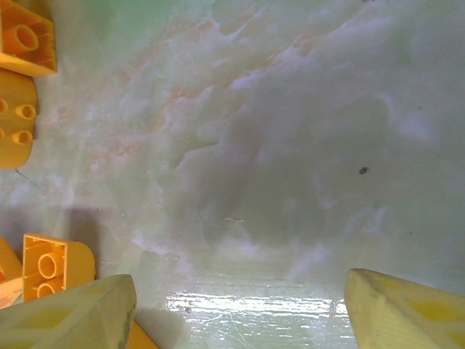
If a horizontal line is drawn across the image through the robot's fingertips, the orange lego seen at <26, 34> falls above it.
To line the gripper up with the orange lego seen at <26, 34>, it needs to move 12 centimetres left.
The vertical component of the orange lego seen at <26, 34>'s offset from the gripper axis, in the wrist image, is 8 centimetres up.
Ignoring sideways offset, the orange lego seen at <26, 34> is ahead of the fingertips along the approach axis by 11 centimetres.
